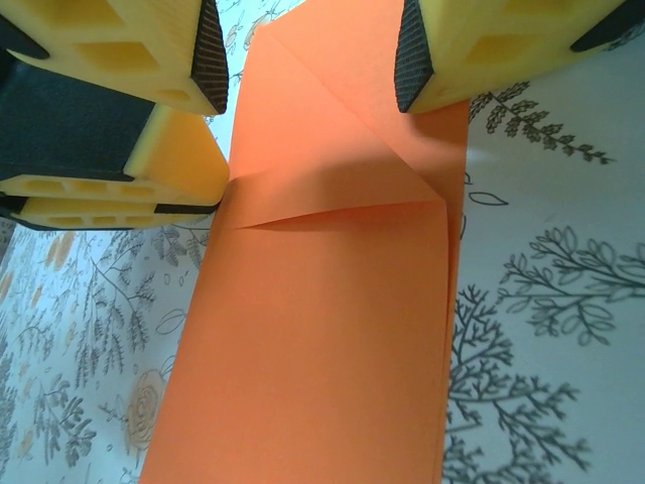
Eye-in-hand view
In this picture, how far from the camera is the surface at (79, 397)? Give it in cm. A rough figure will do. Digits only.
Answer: 19
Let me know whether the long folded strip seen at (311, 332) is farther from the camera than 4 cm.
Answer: Yes.
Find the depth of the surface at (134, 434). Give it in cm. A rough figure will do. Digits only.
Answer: 14
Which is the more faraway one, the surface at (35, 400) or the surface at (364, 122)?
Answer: surface at (35, 400)
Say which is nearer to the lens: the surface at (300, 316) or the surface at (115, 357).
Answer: surface at (300, 316)
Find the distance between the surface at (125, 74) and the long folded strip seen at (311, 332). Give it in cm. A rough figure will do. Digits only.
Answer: 7
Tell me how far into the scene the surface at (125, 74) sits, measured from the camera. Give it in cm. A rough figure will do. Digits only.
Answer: 7
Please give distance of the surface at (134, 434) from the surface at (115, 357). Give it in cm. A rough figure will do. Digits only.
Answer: 4
